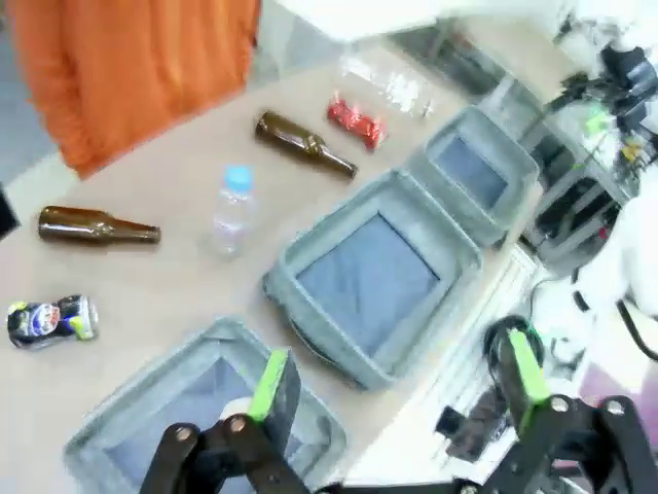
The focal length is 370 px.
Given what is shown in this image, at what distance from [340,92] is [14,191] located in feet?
4.810

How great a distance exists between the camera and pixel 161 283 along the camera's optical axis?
0.480 metres

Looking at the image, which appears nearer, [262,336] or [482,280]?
[262,336]

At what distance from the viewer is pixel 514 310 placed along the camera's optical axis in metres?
0.798

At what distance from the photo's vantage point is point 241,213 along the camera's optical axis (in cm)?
43.8

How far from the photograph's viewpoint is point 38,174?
50.47 inches

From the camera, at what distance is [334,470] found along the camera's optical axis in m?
0.436

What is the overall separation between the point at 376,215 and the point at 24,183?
1.574m

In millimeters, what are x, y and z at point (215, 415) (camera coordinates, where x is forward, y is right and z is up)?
(416, -140, -200)

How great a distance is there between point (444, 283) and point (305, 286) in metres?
0.234

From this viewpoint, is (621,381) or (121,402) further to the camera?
(621,381)

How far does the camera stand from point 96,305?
0.433 metres

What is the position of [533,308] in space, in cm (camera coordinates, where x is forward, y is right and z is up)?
(79.2, 48.6, -13.2)

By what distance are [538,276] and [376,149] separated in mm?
548

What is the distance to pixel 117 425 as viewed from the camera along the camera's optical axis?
0.365 m

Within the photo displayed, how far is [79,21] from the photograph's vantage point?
0.408 m

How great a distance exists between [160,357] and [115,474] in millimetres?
162

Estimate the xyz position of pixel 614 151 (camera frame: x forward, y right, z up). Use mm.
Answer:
(1486, 1485, 524)

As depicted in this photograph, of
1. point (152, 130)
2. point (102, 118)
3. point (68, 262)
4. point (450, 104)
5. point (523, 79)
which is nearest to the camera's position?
point (68, 262)

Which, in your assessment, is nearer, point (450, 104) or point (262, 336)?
point (262, 336)

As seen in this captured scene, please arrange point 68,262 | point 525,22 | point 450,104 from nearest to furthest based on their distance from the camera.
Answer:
point 68,262 → point 450,104 → point 525,22

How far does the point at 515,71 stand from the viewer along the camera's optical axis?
135.9cm

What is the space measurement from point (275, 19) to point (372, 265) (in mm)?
811
